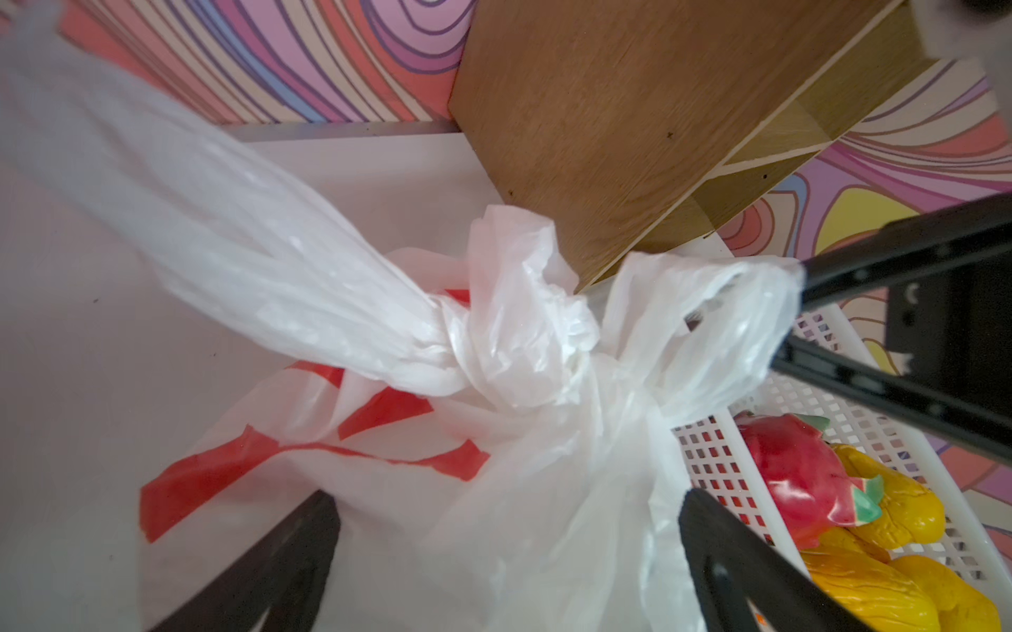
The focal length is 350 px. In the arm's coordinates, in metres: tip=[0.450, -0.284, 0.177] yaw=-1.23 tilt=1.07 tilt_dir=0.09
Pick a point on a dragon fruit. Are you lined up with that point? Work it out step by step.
Dragon fruit: pixel (820, 499)
Spot straight below the gripper: (394, 532)
Error right in the picture ≈ 0.270 m
Error up in the picture ≈ 0.017 m
Picture right, in the arm's axes = (cos(yaw), sin(yaw)) = (cos(-1.23), sin(-1.23)) = (0.334, -0.942)
Picture up, in the arm's axes = (-sin(yaw), cos(yaw)) = (0.942, 0.334)
Move = error right · picture right + error up · picture up = 0.270 · (0.334, -0.942) + 0.017 · (0.942, 0.334) = (0.106, -0.249) m
Goal = tip + move = (0.450, -0.284) + (0.106, -0.249) = (0.556, -0.533) m
Distance to move = √(0.106² + (-0.249)²) = 0.271 m
Lined up (within 0.02 m)? 0.271 ≥ 0.02, so no
